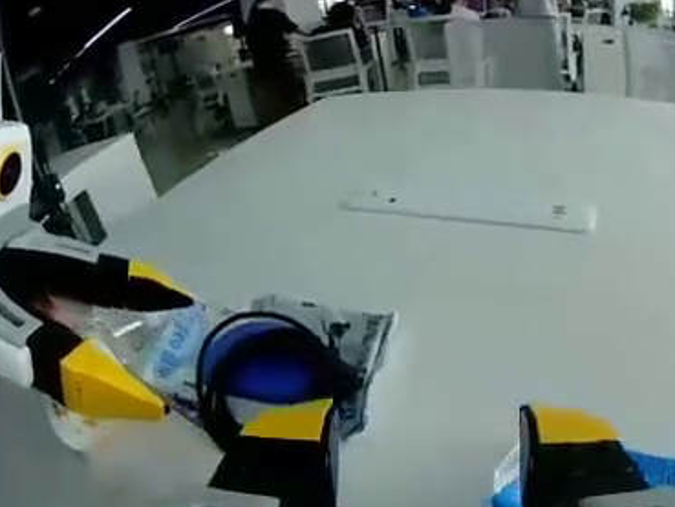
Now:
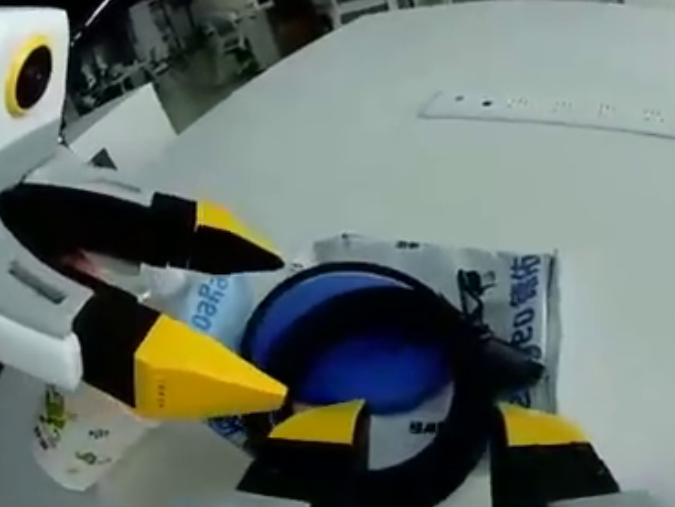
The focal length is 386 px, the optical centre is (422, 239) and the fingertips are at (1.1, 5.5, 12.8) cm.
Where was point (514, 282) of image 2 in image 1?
[367, 331]
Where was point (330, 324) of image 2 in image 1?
[247, 351]
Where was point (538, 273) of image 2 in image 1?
[380, 326]
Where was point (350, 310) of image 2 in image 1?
[264, 340]
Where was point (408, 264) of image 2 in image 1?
[305, 317]
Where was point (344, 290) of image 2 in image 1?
[262, 328]
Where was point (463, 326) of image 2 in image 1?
[328, 356]
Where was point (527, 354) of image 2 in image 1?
[357, 371]
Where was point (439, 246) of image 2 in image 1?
[328, 306]
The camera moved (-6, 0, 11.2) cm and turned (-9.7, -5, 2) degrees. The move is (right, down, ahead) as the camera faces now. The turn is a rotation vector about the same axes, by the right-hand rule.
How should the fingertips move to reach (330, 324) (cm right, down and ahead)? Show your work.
Match in image 1: (247, 351)
Lens distortion: too large to triangulate
Estimated depth ≈ 17.6 cm
Right of the camera ≈ -4.4 cm
Down from the camera ≈ 4.0 cm
From the fingertips = (right, down, depth) - fingertips = (-4.4, 4.0, 17.6) - (1.1, 5.5, 12.8) = (-5.5, -1.5, 4.8) cm
Would closing now pinch that exact spot? no
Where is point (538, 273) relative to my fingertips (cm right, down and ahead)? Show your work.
Match in image 1: (380, 326)
Lens distortion: small
Without the rotation = (380, 326) rotated by (9.7, 5, -2) degrees = (416, 260)
Parallax in x = 416 - 538 = -122 px
Pixels from centre = 416 - 422 = -6 px
Depth = (focal length · move right - pixels from centre · move ahead) / parallax = (386 · (-6) - (-6) · 11.2) / (-122) = (-2316 - (-67.2)) / (-122) = -2248.8 / (-122) = 18.4 cm
Right of the camera ≈ 5.7 cm
Down from the camera ≈ 1.7 cm
From the fingertips = (right, down, depth) - fingertips = (5.7, 1.7, 18.4) - (1.1, 5.5, 12.8) = (4.6, -3.8, 5.6) cm
Would closing now pinch that exact spot? no
